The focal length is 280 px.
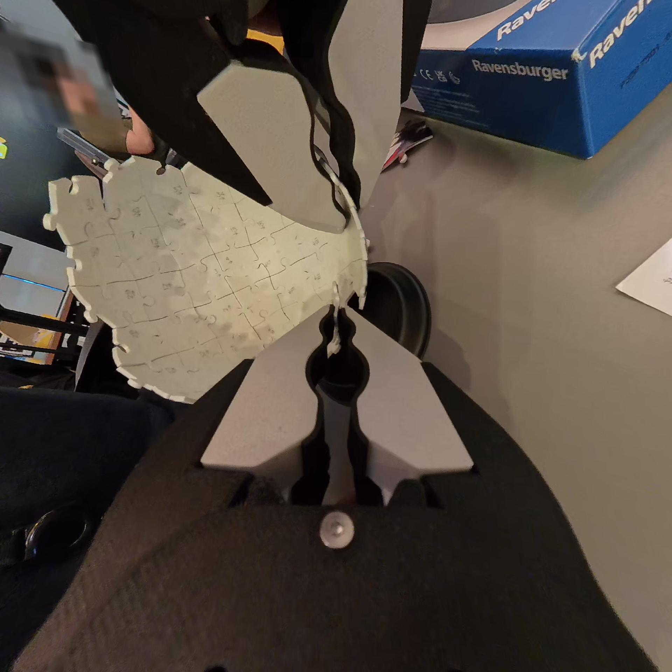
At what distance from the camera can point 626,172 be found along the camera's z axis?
107 mm

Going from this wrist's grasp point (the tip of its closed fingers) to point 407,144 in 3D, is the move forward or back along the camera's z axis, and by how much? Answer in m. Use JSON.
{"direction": "forward", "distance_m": 0.034}

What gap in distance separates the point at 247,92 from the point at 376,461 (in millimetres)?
102

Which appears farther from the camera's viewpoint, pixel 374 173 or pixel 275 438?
pixel 374 173

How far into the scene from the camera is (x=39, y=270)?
3377 millimetres

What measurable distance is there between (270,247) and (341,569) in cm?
17.9

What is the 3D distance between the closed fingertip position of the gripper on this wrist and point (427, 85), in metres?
0.13

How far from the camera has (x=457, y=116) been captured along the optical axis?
158 millimetres

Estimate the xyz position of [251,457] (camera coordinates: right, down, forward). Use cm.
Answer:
(-2.0, 2.8, 6.5)

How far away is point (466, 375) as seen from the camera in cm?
12.8

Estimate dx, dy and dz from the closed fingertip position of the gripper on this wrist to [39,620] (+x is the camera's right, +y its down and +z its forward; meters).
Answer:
(-0.165, 0.173, 0.004)

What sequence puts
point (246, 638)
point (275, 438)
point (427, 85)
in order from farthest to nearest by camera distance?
1. point (427, 85)
2. point (275, 438)
3. point (246, 638)

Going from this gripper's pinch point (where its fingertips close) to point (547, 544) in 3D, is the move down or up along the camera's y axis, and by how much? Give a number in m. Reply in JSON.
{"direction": "down", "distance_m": 0.053}

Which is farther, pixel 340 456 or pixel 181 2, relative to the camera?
pixel 340 456

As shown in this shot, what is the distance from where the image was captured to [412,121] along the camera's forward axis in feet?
0.64

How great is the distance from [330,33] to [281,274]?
13.1 centimetres

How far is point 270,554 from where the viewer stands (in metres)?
0.05

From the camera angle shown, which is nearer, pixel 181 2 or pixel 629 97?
pixel 181 2

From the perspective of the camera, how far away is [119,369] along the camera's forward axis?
0.12 m

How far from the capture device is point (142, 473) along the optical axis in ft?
0.20

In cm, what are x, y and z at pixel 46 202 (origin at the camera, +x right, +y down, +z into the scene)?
(-281.5, -130.1, 274.0)

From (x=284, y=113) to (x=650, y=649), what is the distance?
0.595 feet

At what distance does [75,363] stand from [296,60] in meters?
2.24

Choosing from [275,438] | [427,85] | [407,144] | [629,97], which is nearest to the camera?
[275,438]

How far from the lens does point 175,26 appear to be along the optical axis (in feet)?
0.20

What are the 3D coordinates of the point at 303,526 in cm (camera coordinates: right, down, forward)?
(-0.6, 3.4, 5.0)

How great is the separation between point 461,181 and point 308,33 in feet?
0.35
